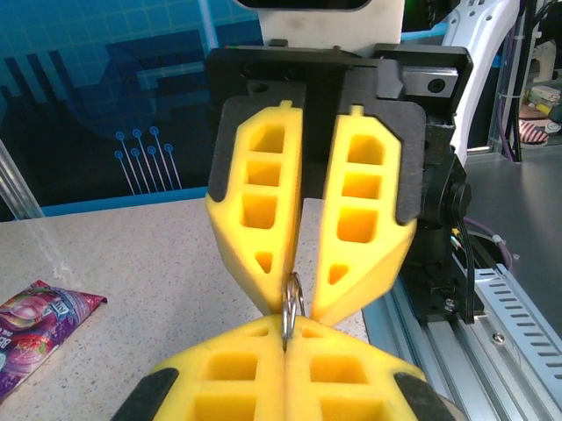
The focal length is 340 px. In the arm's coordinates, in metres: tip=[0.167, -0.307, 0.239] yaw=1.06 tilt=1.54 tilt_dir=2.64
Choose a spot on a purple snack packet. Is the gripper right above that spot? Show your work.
Purple snack packet: pixel (39, 316)
Spot straight below the gripper: (285, 335)
Error right in the picture ~ -0.327 m
Error up in the picture ~ 0.222 m
Picture right, in the arm's axes = (cos(yaw), sin(yaw)) = (cos(1.06), sin(1.06)) = (0.489, 0.872)
Picture up, in the arm's axes = (-sin(yaw), cos(yaw)) = (-0.872, 0.489)
Move = error right * picture right + error up * picture up = -0.327 * (0.489, 0.872) + 0.222 * (-0.872, 0.489) = (-0.353, -0.177) m
Target = tip + move = (0.167, -0.307) + (-0.353, -0.177) = (-0.186, -0.484) m
Length of the move = sqrt((-0.353)**2 + (-0.177)**2) = 0.395 m
Lined up (within 0.02 m)? 0.395 >= 0.02, so no
